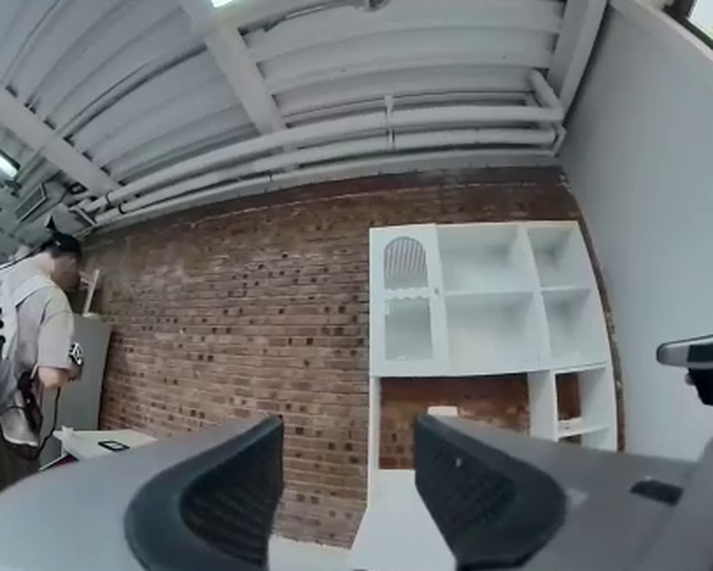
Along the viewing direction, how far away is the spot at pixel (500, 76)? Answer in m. Roughly 1.3 m.
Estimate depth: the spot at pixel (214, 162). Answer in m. Roughly 1.5 m.
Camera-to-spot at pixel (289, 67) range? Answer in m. Roughly 1.3 m.
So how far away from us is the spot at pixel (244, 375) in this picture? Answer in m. Roughly 1.4 m.
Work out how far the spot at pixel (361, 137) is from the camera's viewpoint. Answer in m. Roughly 1.5 m.
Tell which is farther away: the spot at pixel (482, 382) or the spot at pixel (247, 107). The spot at pixel (247, 107).
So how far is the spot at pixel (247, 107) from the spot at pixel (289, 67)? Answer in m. Roughly 0.4 m.
